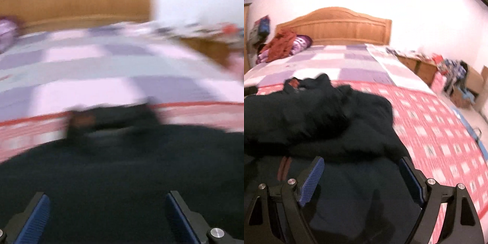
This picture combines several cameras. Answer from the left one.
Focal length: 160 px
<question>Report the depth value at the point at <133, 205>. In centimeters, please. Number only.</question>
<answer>17.0</answer>
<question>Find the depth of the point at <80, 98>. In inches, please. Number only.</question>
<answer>15.1</answer>
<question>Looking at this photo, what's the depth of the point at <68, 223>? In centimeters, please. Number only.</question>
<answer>14.6</answer>
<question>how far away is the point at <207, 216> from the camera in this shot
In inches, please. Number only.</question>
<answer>6.2</answer>
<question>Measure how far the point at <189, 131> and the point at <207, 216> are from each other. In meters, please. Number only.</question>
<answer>0.150</answer>
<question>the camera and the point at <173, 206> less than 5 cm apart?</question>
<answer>no</answer>
